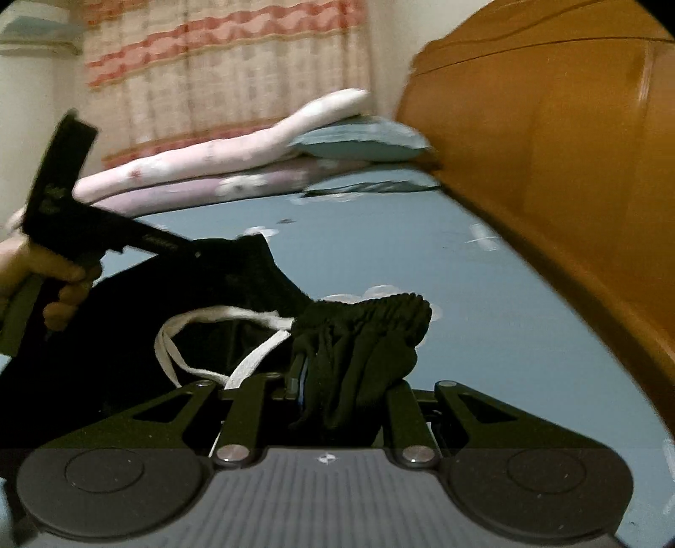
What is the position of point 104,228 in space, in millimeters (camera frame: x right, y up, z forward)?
(-162, 42, 183)

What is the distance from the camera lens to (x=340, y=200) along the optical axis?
89.9cm

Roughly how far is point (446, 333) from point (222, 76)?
2628 millimetres

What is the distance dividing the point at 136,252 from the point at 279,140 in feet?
1.84

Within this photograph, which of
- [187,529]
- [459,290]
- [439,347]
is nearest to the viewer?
[187,529]

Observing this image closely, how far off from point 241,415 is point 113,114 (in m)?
3.27

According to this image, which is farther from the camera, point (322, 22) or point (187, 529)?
point (322, 22)

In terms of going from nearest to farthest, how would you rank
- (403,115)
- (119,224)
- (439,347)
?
(119,224) → (439,347) → (403,115)

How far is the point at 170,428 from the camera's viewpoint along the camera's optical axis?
6.1cm

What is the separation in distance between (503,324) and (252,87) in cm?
254.5

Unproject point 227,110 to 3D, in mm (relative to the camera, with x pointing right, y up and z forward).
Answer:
(-830, 1446, 2197)

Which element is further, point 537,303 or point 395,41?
point 395,41

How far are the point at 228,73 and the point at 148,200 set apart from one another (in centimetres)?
176.1

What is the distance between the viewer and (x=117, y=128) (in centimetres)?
216.9

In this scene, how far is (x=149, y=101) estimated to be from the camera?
6.800 feet

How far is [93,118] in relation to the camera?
2.06m

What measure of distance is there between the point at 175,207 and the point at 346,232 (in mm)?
687

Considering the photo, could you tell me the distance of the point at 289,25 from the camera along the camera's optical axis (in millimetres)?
1846

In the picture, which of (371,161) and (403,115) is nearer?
(371,161)

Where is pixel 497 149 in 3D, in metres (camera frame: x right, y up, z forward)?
(0.392, 0.316, 0.599)

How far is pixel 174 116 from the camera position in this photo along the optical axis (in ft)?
7.13

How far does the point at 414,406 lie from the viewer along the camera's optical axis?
0.251 ft

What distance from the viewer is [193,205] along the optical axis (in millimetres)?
1014
